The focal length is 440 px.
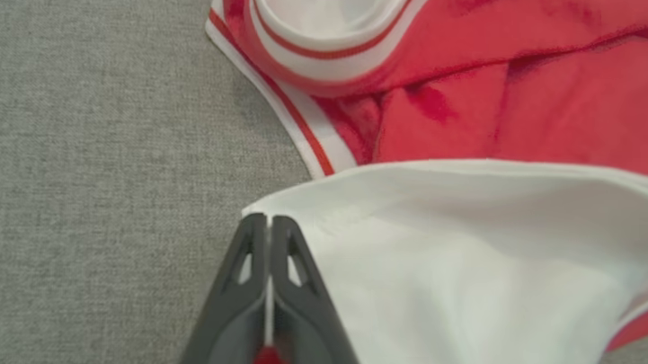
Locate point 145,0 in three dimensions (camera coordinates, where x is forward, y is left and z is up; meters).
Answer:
(0.160, 0.067, 0.068)

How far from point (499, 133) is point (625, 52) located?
0.083 metres

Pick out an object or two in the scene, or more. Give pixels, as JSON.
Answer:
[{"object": "sleeve", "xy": [473, 301]}]

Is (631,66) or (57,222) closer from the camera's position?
(57,222)

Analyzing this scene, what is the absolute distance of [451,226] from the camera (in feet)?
0.450

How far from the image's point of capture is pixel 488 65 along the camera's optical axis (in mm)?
170

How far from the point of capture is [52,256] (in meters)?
0.105

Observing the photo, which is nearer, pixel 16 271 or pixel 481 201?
pixel 16 271

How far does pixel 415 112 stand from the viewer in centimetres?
15.5

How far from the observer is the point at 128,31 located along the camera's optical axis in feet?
0.491

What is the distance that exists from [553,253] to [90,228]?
0.134 metres

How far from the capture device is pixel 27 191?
111 mm

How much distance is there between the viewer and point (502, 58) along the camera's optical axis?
17.2cm

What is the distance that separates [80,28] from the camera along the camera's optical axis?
0.144 metres

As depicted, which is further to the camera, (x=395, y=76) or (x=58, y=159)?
(x=395, y=76)

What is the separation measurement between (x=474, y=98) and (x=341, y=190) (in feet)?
0.211

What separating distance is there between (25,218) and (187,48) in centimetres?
8.0

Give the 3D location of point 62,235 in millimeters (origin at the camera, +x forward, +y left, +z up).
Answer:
(109, 70, -14)
